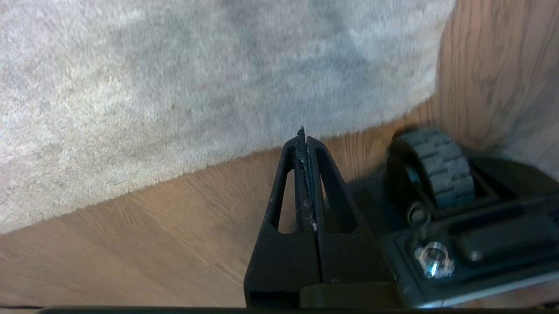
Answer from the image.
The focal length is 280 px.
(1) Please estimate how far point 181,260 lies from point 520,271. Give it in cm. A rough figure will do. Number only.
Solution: 56
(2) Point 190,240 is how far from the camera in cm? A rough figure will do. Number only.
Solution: 56
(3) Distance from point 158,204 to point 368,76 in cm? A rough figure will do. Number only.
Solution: 38
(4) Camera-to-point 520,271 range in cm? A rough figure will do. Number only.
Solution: 27
